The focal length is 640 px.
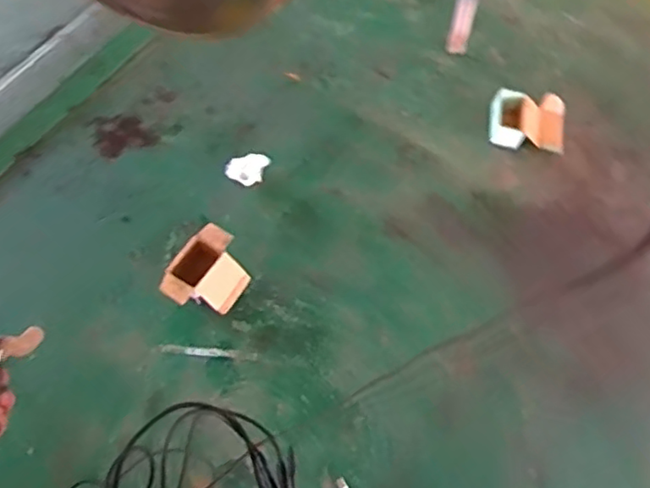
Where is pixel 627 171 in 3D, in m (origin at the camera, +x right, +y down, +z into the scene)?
(0.890, -0.213, 1.878)

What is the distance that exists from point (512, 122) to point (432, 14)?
53.9 centimetres

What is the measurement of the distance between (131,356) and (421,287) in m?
0.784

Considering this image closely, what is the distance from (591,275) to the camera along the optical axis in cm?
174.3

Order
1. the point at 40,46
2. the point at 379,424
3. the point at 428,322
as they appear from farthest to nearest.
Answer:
the point at 40,46 > the point at 428,322 > the point at 379,424

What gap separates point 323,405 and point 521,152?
939 millimetres

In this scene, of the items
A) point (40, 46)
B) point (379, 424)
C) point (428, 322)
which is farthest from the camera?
point (40, 46)

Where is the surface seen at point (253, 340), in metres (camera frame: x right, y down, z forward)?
(-0.181, 0.244, 1.619)

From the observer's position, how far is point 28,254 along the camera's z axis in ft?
5.459

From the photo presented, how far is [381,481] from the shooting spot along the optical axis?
1.477 meters

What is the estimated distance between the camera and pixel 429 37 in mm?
2164

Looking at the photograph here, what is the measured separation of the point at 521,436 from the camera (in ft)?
5.041

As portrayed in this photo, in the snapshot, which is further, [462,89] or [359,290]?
[462,89]

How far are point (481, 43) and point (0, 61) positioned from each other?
1.494 m

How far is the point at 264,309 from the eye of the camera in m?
1.651

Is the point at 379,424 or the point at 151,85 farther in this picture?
the point at 151,85

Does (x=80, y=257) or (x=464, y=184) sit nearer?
(x=80, y=257)

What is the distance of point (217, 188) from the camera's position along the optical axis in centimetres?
178.9

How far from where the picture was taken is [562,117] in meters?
1.905

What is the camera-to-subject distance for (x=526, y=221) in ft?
5.989

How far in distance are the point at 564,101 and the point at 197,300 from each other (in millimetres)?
1259

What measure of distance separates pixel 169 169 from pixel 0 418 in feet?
4.261

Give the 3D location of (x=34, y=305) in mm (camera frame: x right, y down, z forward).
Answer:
(-735, 155, 1615)
